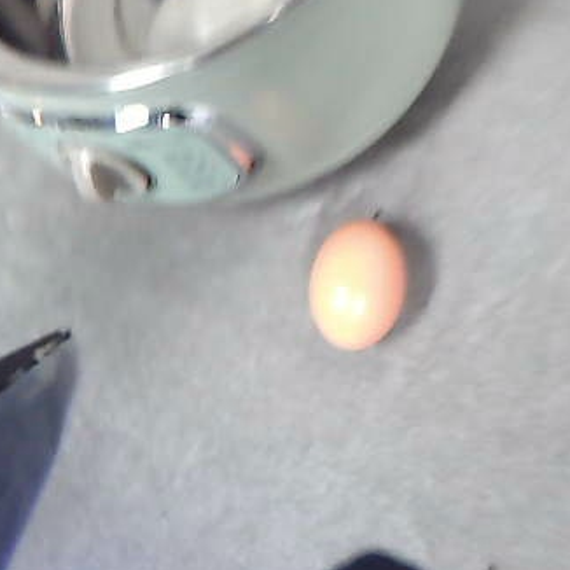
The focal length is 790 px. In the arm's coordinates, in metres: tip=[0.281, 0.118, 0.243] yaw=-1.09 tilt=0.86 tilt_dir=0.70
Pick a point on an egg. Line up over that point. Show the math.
Egg: pixel (357, 282)
Going straight down, the gripper lands at: (491, 495)
Gap right in the image ≈ -0.048 m
Gap up in the image ≈ 0.083 m
Image right, in the arm's axes = (cos(yaw), sin(yaw)) = (cos(-1.09), sin(-1.09)) = (0.462, -0.887)
Image up, in the arm's axes = (-sin(yaw), cos(yaw)) = (0.887, 0.462)
Move = gap right × image right + gap up × image up = -0.048 × (0.462, -0.887) + 0.083 × (0.887, 0.462) = (0.051, 0.081) m
Target = tip + move = (0.281, 0.118) + (0.051, 0.081) = (0.332, 0.199) m
Distance to move = √(0.051² + 0.081²) = 0.096 m
Already lined up (within 0.02 m)? 0.096 ≥ 0.02, so no
